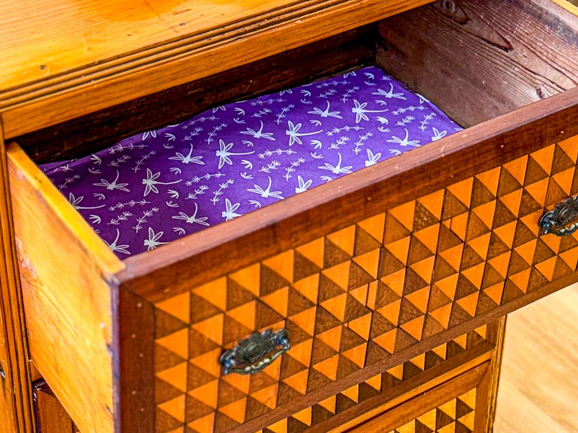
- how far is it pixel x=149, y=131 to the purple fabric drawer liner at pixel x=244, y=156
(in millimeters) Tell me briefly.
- Just about 87 millimetres.
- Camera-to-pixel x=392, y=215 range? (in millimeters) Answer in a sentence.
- It's roughly 1098 millimetres from the lens.
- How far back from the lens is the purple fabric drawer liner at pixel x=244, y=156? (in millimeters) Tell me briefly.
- About 1300 millimetres from the camera.
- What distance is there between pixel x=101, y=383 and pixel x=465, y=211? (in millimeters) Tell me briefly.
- Estimated: 274 millimetres.
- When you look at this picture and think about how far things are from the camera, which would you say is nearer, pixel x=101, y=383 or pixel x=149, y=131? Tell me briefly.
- Going with pixel x=101, y=383.
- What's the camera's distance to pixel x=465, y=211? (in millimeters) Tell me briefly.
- Looks like 1133 millimetres.
